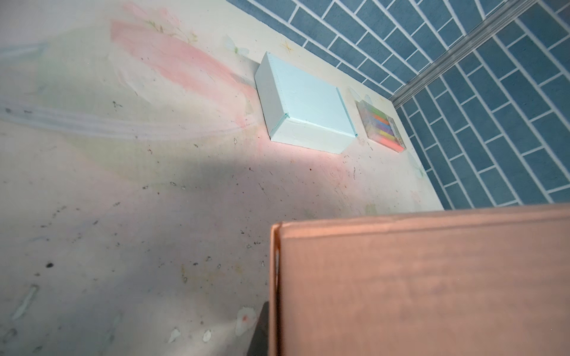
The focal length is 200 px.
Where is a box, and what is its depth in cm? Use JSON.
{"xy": [305, 114], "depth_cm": 27.0}
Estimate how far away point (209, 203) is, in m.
0.193
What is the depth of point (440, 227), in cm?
6.2
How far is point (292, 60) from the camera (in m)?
0.404
